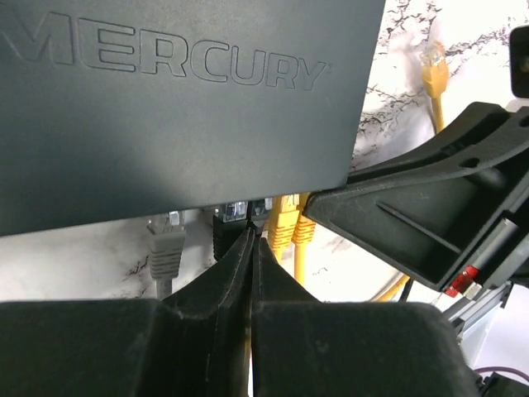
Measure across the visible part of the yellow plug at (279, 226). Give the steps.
Physical span ≈ 1.4 cm
Opposite edges: (268, 224), (293, 230)
Span in pixels = √((293 − 268)² + (230 − 224)²) = 26 px
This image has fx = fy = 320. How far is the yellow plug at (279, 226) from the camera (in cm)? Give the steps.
Distance from the camera = focal length × physical span / span in pixels = 320 × 1.4 / 26 = 17.2 cm
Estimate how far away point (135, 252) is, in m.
0.136
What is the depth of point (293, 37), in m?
0.115
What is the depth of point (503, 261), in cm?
15.9
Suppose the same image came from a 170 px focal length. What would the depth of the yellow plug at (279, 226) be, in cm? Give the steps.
Distance from the camera = focal length × physical span / span in pixels = 170 × 1.4 / 26 = 9.2 cm
